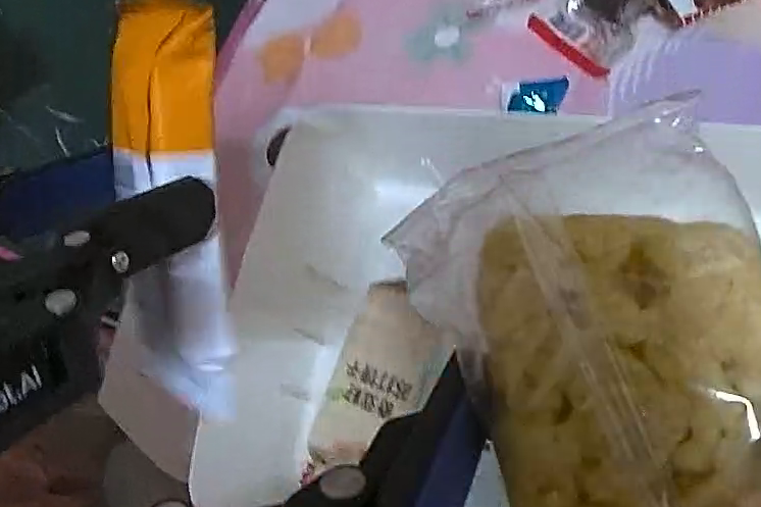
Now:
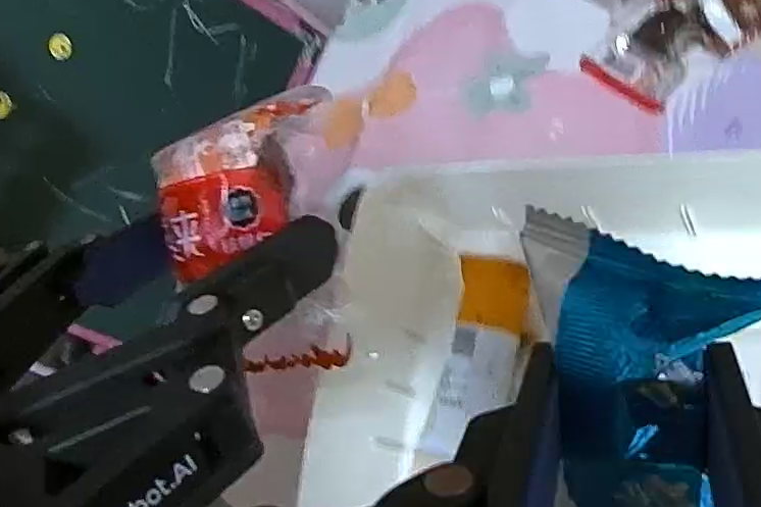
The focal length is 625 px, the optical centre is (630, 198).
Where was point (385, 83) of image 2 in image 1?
[330, 22]
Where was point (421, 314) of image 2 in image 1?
[337, 259]
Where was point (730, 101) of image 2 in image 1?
[677, 74]
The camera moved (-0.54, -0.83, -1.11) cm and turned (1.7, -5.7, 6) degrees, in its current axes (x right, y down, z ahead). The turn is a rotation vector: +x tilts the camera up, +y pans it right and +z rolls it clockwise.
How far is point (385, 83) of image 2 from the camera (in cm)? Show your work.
Same point in image 1: (330, 22)
Lens distortion: too large to triangulate
Depth ≈ 51.6 cm
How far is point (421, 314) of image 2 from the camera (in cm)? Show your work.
Same point in image 1: (337, 259)
Lens distortion: too large to triangulate
Depth ≈ 39.3 cm
